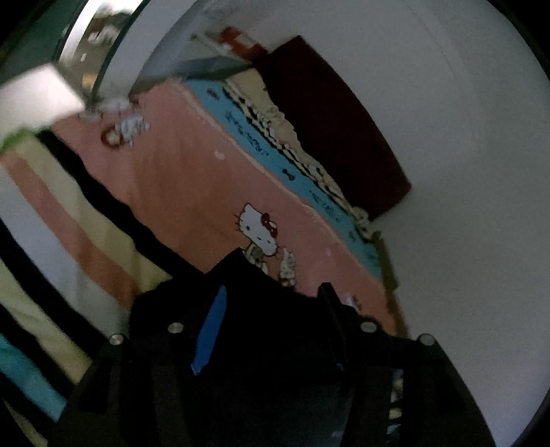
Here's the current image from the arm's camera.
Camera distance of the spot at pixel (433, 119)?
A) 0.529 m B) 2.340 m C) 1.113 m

C

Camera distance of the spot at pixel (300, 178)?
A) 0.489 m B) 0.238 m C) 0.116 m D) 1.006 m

D

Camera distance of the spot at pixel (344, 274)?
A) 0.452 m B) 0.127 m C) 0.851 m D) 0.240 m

C

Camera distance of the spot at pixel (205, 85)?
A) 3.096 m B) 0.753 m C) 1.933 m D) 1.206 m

B

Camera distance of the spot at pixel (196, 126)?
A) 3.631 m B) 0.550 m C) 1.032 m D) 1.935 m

B

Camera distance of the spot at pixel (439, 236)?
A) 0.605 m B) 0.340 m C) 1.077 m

C

